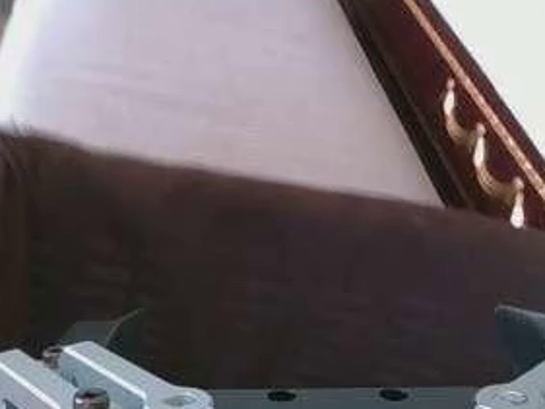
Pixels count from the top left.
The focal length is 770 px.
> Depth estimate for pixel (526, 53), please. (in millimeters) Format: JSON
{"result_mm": 764}
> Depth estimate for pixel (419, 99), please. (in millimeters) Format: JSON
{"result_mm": 1065}
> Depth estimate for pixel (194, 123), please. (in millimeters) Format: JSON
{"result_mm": 777}
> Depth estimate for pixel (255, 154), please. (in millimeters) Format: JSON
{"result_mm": 764}
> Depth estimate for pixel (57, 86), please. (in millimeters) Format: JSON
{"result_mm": 762}
